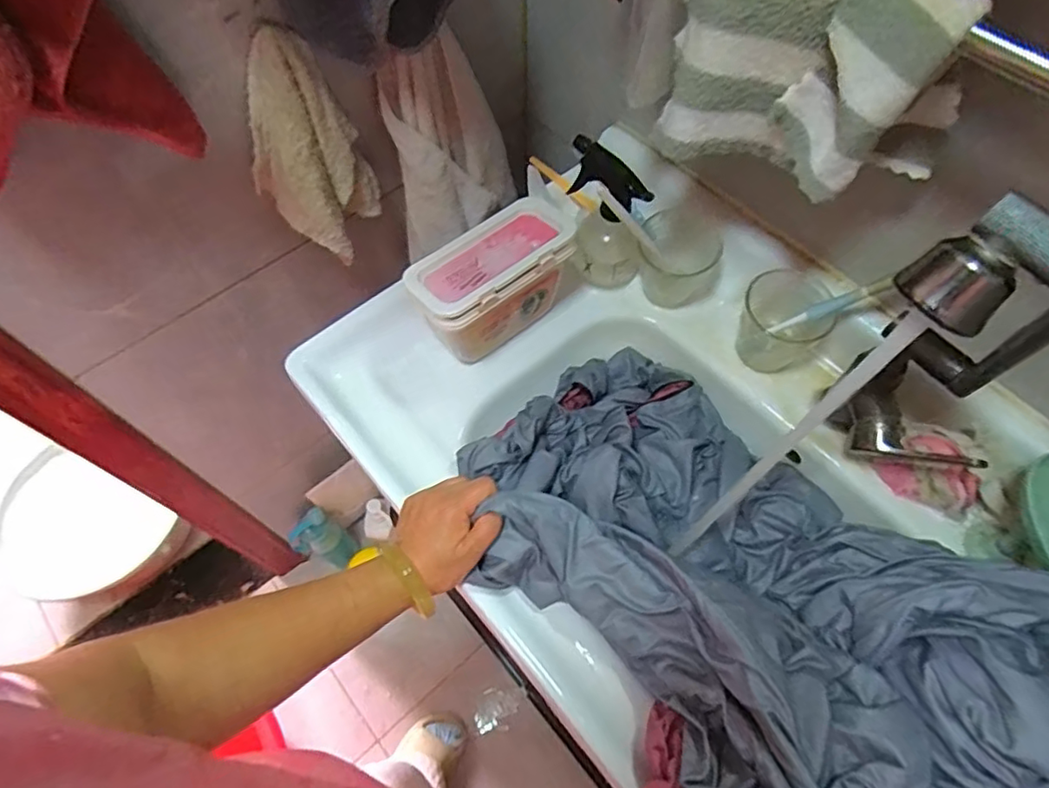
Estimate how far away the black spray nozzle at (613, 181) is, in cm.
60.1
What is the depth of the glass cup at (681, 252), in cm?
65.5
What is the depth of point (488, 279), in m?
0.570
